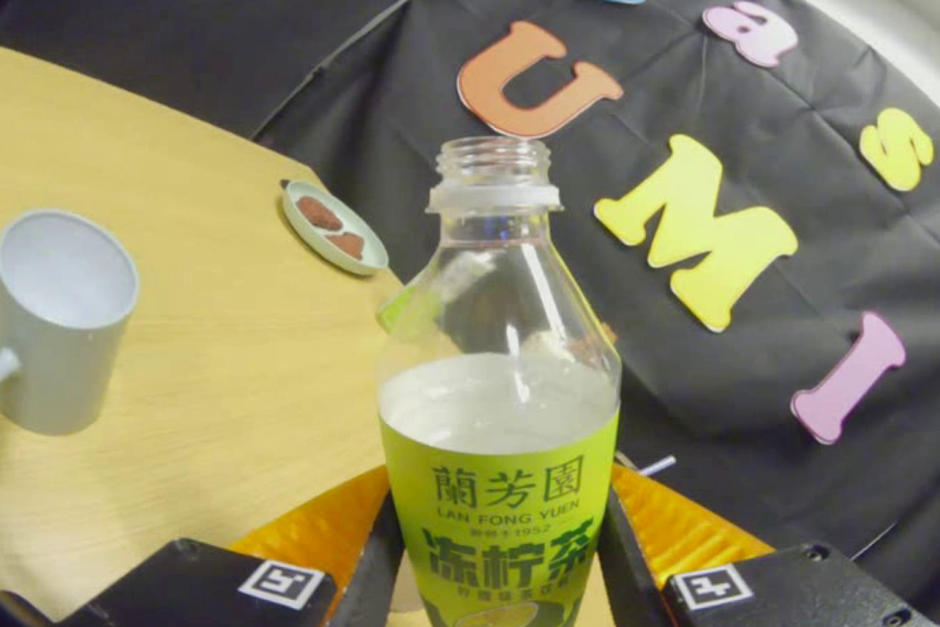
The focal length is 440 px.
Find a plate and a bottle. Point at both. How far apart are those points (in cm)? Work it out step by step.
Plate: pixel (369, 263), depth: about 64.2 cm
Bottle: pixel (497, 359), depth: about 9.1 cm
Difference in the image plane: about 21.5 cm
Depth difference = 64.2 - 9.1 = 55.1 cm
Distance = sqrt(difference in the image plane^2 + depth difference^2) = sqrt(21.5^2 + 55.1^2) = 59.1 cm
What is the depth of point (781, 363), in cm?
60.6
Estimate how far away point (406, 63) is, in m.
0.792
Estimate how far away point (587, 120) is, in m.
0.731
